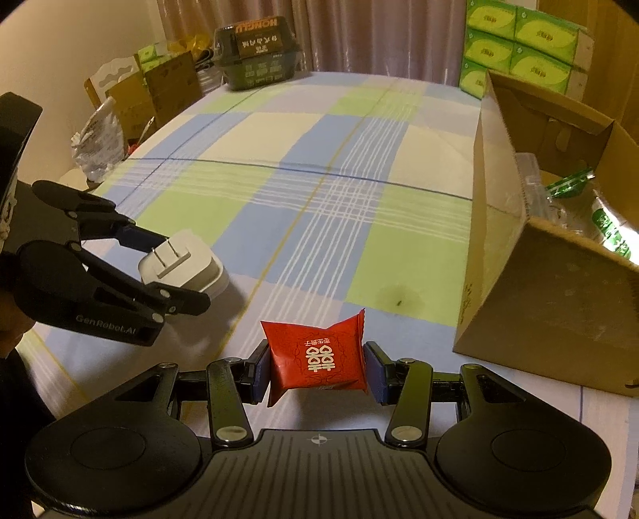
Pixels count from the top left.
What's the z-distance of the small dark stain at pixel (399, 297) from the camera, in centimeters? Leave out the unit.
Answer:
23.6
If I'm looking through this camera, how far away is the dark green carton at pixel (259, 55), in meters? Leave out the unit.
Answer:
0.523
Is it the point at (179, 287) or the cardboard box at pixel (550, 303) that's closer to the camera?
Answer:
cardboard box at pixel (550, 303)
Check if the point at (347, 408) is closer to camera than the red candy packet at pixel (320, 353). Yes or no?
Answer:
No
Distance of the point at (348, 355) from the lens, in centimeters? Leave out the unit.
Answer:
13.3
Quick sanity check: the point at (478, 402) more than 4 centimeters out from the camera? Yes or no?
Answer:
Yes
